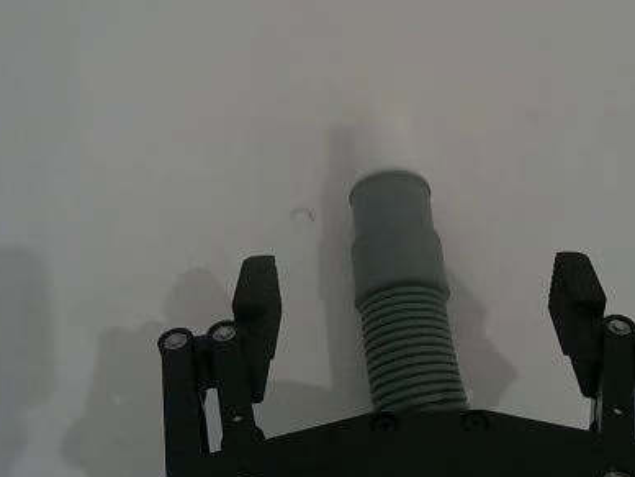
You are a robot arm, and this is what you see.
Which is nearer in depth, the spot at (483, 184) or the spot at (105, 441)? The spot at (105, 441)
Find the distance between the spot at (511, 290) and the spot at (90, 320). 13.5 cm
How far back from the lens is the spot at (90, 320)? 21.1 cm
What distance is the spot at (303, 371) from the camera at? 20.7 cm
